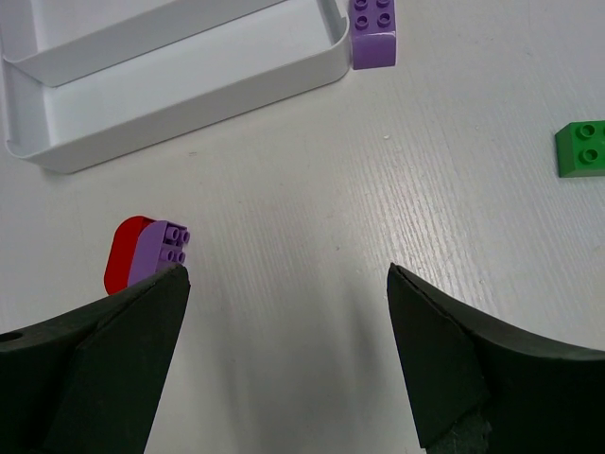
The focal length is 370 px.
the surface at (x=76, y=435) depth (from camera): 7.9 centimetres
farther from camera (the surface at (x=524, y=336) vs the surface at (x=227, y=294)): the surface at (x=227, y=294)
camera depth of the surface at (x=225, y=349): 27.1 centimetres
Euclidean the surface at (x=359, y=296)–the surface at (x=225, y=349): 10.6 centimetres
the surface at (x=76, y=435)–the surface at (x=559, y=84) distance: 32.6 centimetres
camera range to the surface at (x=573, y=207): 24.5 centimetres
the surface at (x=359, y=296) depth: 26.1 centimetres
lens-to-surface at (x=559, y=84) distance: 25.7 centimetres
